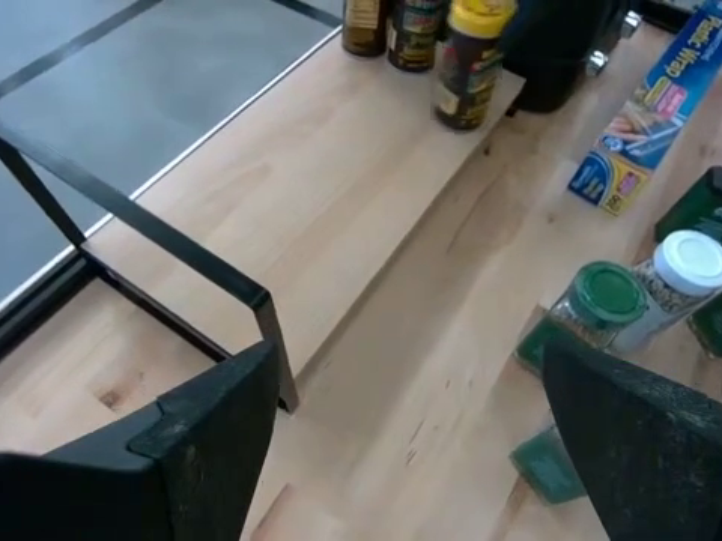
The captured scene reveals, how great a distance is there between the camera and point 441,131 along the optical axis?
457 mm

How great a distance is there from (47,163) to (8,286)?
1.336 meters

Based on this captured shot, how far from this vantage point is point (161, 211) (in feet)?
1.285

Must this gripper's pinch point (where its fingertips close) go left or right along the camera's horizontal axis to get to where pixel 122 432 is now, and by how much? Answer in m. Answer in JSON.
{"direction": "left", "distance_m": 0.042}

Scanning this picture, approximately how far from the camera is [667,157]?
0.524 metres

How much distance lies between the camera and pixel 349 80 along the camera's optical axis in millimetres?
487

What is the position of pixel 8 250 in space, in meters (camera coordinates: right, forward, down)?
(-0.997, 1.366, -0.057)

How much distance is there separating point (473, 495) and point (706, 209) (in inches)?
11.99

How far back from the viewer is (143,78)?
5.824 ft

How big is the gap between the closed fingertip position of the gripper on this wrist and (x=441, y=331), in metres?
0.297

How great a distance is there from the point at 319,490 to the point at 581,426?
280 mm

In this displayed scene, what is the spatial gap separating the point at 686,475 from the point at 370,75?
48.4cm

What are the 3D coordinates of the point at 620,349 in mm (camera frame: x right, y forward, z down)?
(210, 391, 64)

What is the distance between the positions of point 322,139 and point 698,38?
44.9cm

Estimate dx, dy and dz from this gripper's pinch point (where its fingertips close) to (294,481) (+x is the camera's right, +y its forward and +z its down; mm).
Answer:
(-56, 224, 126)

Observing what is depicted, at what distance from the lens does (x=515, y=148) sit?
1.698 ft

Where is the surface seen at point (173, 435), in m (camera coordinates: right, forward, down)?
(-0.024, 0.063, 0.022)

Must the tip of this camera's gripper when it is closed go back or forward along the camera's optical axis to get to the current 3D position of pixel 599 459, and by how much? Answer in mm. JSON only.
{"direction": "back", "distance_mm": 26}

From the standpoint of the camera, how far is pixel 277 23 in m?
1.995

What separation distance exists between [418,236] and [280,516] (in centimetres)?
25.6

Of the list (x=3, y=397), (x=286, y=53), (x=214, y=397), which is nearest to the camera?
(x=214, y=397)

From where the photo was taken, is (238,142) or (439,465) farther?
(238,142)

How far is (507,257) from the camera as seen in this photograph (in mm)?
442

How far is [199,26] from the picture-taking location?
1957mm

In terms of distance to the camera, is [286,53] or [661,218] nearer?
[661,218]

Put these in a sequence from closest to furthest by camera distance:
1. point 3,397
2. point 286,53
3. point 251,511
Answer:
1. point 251,511
2. point 3,397
3. point 286,53

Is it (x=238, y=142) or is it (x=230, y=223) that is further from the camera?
(x=238, y=142)
